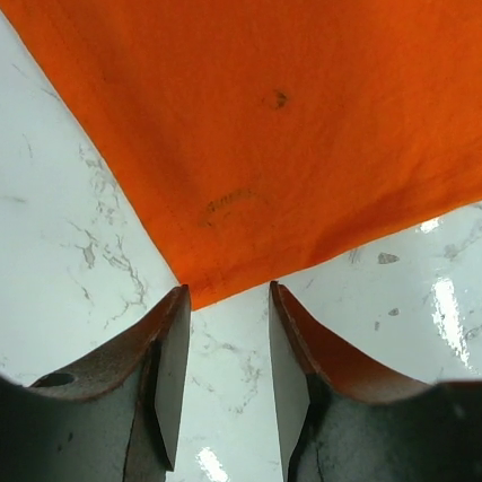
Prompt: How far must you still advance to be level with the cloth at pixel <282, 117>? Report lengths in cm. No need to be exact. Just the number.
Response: 7

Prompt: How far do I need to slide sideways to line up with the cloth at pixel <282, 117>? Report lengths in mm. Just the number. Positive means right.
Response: 22

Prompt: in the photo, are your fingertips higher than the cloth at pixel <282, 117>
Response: no

